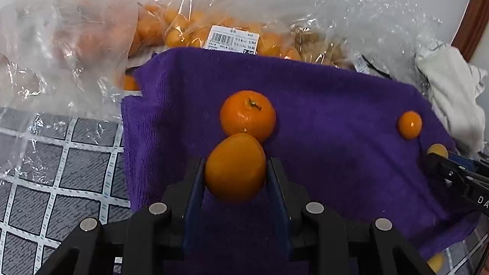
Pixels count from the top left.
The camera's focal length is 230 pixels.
Query: Horizontally in the photo, is the path from the purple towel at pixel 337,142 to the large orange at pixel 235,167 to the right or to the left?
Result: left
Query: Is the large orange at pixel 235,167 narrow enough to fit between the fingers when they open to 1.3cm? Return a boolean.
Result: false
Query: camera-relative depth of the purple towel at pixel 337,142 versus the large orange at pixel 235,167: farther or closer?
Result: farther
